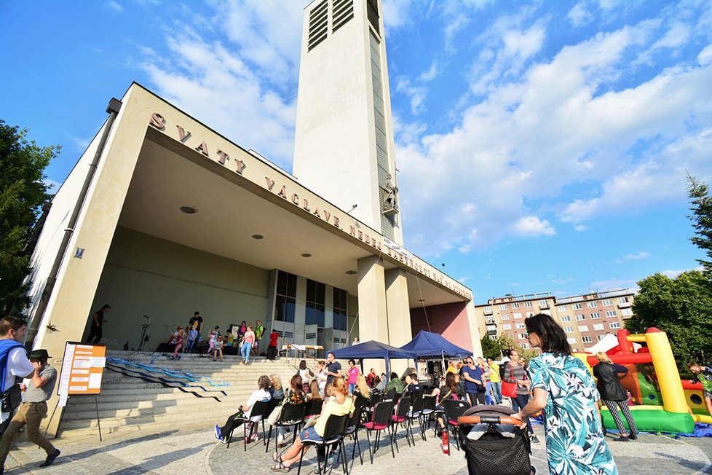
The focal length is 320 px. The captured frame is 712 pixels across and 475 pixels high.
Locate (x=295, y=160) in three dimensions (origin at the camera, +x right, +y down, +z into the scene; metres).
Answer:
(-4.39, -5.62, 23.75)

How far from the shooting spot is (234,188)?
10914mm

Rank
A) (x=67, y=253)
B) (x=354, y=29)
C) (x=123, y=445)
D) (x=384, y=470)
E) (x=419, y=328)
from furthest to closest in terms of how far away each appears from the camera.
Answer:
1. (x=419, y=328)
2. (x=354, y=29)
3. (x=67, y=253)
4. (x=123, y=445)
5. (x=384, y=470)

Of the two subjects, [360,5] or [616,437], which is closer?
[616,437]

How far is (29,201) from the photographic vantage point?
12.7 m

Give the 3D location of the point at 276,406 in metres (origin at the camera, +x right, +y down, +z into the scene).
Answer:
(-1.49, 3.14, 6.05)

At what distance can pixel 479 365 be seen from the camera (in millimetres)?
11695

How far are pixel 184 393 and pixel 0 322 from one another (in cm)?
645

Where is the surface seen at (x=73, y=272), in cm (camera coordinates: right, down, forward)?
(-570, 70, 655)

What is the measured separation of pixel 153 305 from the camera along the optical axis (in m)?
14.0

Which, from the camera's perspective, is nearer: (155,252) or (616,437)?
(616,437)

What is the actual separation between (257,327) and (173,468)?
11.0 meters

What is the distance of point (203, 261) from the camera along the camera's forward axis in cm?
1622

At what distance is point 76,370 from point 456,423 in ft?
21.7

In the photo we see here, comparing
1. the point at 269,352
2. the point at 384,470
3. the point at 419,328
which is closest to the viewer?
the point at 384,470

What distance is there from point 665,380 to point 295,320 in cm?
1592

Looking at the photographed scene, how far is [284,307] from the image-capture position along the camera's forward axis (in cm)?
1878

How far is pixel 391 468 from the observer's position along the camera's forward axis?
4.51m

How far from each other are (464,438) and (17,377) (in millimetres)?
4152

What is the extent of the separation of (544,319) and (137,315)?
1542cm

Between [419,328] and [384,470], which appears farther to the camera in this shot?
[419,328]

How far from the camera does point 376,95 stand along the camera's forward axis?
22.9 metres

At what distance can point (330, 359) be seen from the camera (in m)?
9.07
